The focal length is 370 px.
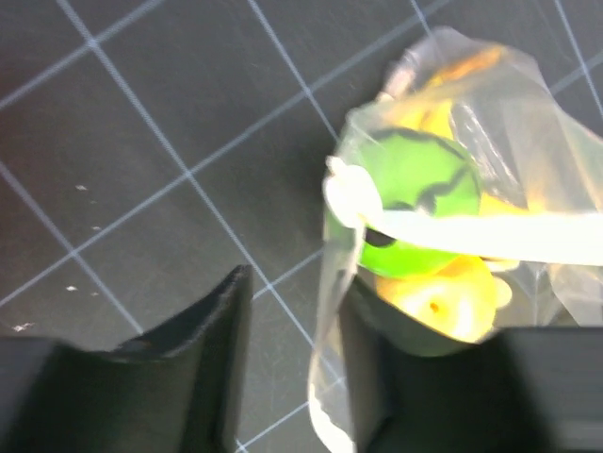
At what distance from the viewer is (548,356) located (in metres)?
0.033

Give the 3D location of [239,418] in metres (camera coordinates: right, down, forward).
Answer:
(-0.054, 0.164, 0.319)

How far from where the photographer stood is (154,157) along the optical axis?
0.271 m

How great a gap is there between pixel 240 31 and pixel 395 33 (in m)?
0.116

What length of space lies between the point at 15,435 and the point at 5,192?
0.302 m

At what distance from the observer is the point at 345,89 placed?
0.281 metres

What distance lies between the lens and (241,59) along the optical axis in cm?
26.7

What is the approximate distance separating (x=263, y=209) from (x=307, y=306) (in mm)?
89

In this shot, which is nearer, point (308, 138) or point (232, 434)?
point (232, 434)

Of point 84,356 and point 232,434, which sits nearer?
point 84,356

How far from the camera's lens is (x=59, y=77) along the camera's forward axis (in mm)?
252

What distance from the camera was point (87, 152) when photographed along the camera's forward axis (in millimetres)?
263

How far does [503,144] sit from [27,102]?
14.09 inches

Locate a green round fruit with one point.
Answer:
[415,203]

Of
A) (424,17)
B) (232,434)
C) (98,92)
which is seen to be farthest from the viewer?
(424,17)

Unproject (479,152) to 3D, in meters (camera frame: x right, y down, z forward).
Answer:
(0.143, -0.062, 0.298)

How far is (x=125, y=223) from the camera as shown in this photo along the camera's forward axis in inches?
10.88

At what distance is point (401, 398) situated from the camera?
55 millimetres
